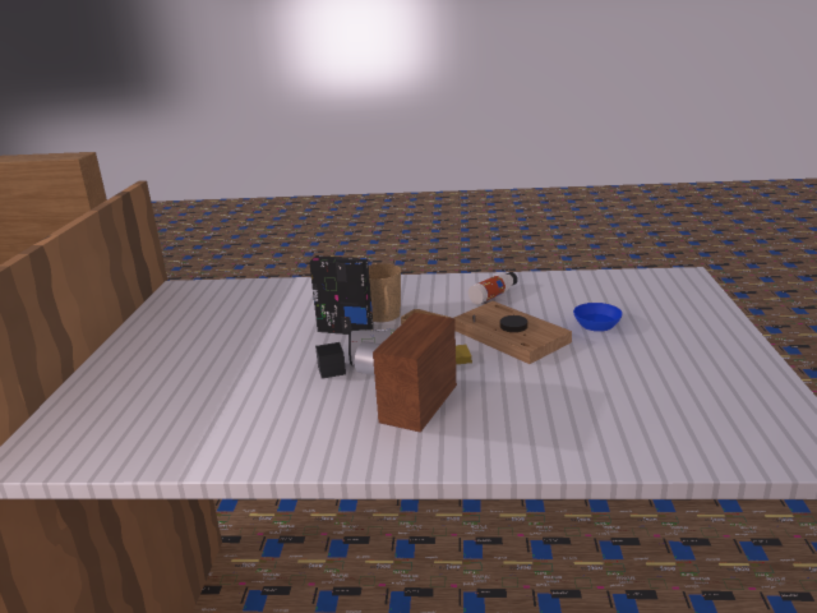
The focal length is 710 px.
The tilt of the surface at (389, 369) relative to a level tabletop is 90°.
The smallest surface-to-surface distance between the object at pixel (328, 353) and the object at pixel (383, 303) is 6.2 inches.
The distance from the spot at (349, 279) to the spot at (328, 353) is 7.0 inches.
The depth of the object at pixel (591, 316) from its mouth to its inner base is 0.8 inches.
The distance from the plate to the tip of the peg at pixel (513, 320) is 0.5 inches.
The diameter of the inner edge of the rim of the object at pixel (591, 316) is 3.6 inches.
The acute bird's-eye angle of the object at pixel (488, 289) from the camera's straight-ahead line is 48°.
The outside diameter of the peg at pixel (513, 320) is 2.1 inches.
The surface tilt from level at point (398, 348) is 0°.
